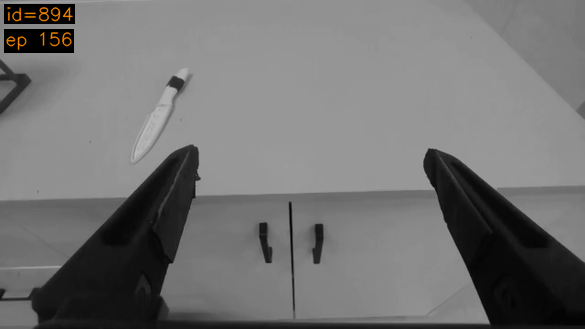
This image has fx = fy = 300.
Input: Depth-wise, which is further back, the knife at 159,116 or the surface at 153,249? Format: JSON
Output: {"result": "knife at 159,116"}
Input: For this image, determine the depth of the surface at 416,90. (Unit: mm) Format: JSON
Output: {"result_mm": 506}
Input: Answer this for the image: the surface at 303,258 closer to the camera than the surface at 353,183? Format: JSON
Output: {"result": false}
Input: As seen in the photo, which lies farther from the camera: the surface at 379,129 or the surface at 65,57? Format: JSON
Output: {"result": "surface at 65,57"}
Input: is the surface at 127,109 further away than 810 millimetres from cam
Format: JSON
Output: {"result": false}
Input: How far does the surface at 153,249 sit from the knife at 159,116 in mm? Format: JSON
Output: {"result_mm": 413}
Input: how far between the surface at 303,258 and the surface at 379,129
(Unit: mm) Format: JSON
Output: {"result_mm": 260}
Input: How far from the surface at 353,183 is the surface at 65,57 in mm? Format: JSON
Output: {"result_mm": 597}
